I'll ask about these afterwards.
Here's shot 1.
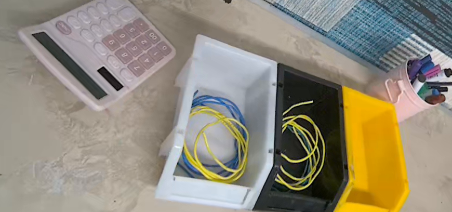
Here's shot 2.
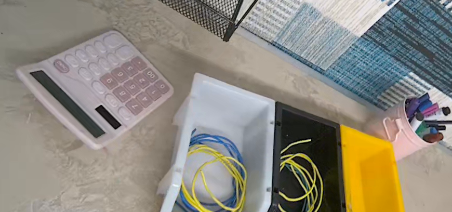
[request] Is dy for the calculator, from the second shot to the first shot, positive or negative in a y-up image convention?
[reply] Positive.
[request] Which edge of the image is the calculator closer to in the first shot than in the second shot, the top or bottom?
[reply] Top.
